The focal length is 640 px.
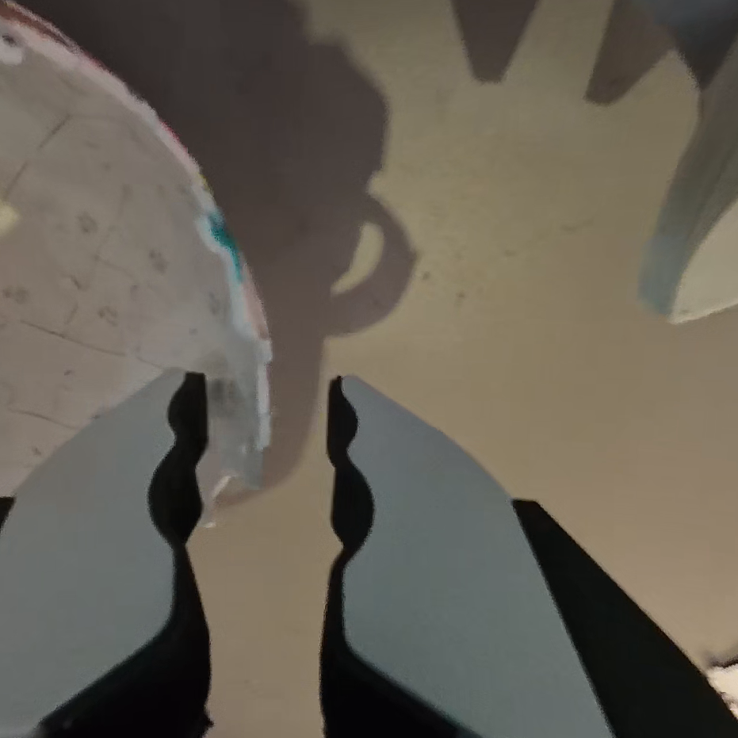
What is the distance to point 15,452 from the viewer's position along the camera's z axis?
6.25 inches

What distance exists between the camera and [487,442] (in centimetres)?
20.0

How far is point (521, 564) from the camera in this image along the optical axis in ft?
0.278

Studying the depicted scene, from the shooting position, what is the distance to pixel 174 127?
147 millimetres

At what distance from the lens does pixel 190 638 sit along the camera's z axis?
0.230ft

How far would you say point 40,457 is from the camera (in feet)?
0.531

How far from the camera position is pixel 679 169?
3.31 inches

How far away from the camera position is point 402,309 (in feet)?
0.577

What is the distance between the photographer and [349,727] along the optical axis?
0.071 m
